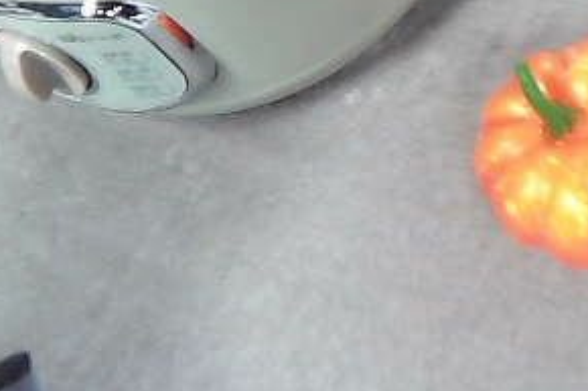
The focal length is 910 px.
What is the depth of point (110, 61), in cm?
34.0
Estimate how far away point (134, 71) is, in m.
0.346
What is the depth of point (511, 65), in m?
0.393
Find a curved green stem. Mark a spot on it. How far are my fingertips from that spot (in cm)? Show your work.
Where the fingertips would meet: at (359, 377), depth ~ 13.4 cm
Curved green stem: at (558, 118), depth ~ 31.5 cm
Ahead = object depth - fingertip depth = 31.5 - 13.4 = 18.1 cm
Right of the fingertips ~ 6.8 cm
Down from the fingertips ~ -5.5 cm
Total distance = sqrt(ahead**2 + right**2 + down**2) = sqrt(18.1**2 + 6.8**2 + (-5.5)**2) = 20.1 cm
